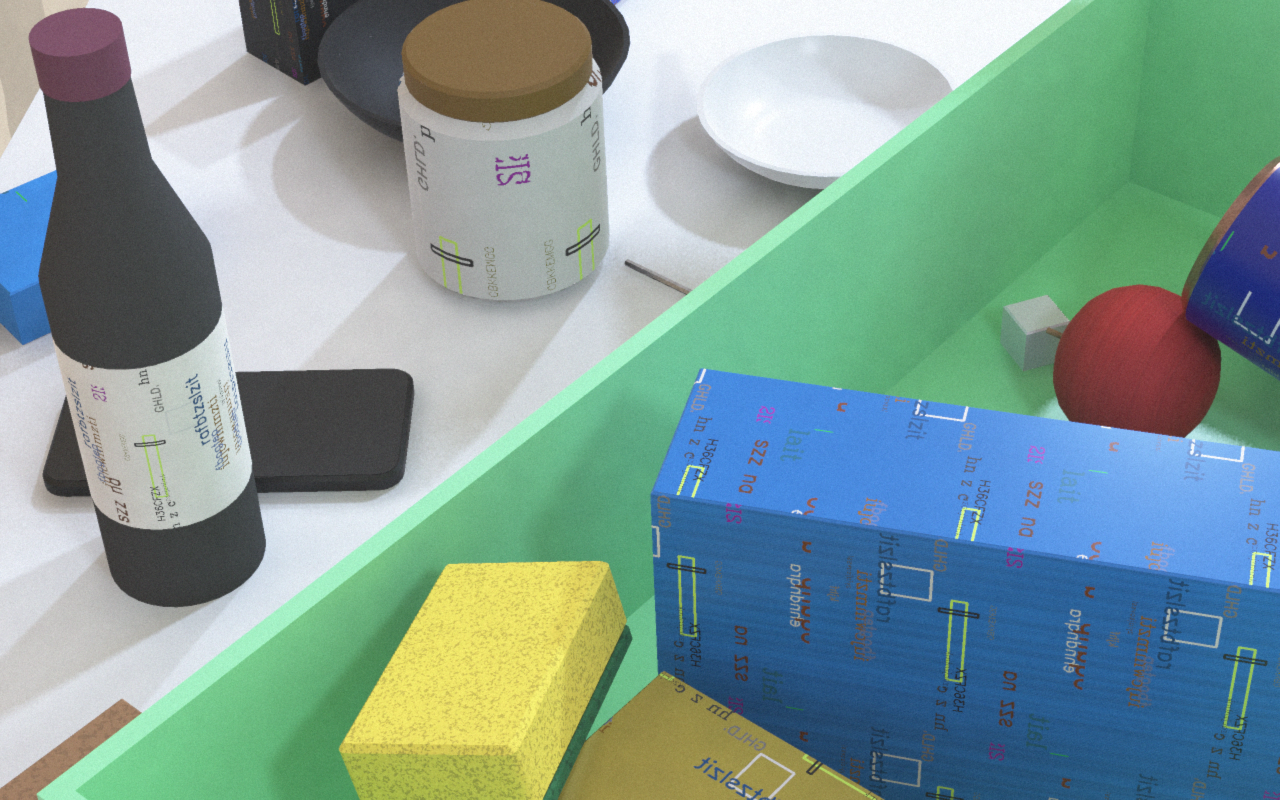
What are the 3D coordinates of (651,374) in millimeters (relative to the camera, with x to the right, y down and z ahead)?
(4, -9, 815)

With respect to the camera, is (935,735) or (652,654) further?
(652,654)

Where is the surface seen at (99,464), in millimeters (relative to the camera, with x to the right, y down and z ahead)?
(-194, 23, 849)

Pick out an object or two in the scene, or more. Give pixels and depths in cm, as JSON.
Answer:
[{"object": "cube", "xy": [1031, 331], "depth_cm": 95.9}, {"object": "jar", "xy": [505, 149], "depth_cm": 96.6}]

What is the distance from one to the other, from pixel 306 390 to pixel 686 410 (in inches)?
11.48

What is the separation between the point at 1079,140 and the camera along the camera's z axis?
3.325 feet

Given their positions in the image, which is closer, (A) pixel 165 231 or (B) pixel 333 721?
(B) pixel 333 721

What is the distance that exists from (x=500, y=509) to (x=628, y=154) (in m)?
0.37

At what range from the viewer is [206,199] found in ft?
3.58

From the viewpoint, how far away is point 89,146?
772 millimetres

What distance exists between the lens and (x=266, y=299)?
1032mm

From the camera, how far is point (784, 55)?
3.717 feet

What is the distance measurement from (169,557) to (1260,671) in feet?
1.32

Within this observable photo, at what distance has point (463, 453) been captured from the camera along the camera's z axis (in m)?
0.95

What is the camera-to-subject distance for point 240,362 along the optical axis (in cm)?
99.9

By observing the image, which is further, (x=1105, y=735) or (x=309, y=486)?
(x=309, y=486)

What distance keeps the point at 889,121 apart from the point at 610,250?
15.9 centimetres

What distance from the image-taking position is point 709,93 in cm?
110.3
